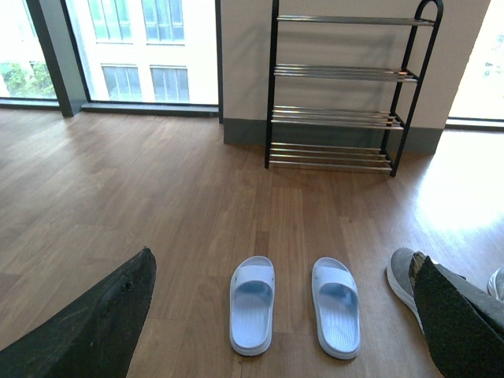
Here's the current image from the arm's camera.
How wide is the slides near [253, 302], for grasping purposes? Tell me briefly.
About 0.091 m across.
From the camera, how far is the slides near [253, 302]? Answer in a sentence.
It's roughly 0.671 m from the lens.
